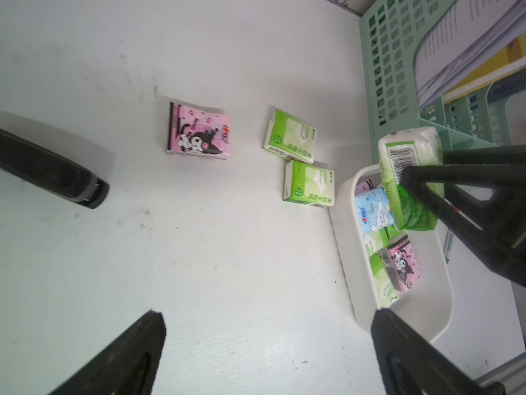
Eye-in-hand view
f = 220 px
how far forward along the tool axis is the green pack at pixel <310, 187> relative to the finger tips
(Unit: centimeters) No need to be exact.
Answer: approx. 22 cm
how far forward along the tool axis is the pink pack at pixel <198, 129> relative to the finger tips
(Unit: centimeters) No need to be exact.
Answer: approx. 20 cm
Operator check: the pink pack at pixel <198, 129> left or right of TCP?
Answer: left
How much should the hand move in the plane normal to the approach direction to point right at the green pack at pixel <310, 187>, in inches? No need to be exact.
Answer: right 2 in; down 2 in
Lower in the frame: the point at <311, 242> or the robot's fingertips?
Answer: the robot's fingertips
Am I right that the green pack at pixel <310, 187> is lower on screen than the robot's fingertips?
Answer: no
